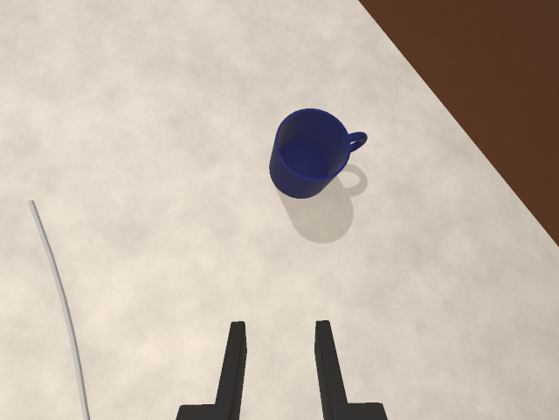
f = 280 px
depth at the mug at [310, 152]:
38 centimeters.
camera depth of the point at [445, 80]:
144 centimeters.
the point at [407, 216]-the point at [73, 381] closer to camera:
The point at [73, 381].
distance camera to the point at [30, 246]:
32 centimeters.
camera depth of the point at [297, 337]:
34 centimeters.
depth of the point at [459, 355]:
35 centimeters.
measured depth of the point at [426, 326]:
36 centimeters.
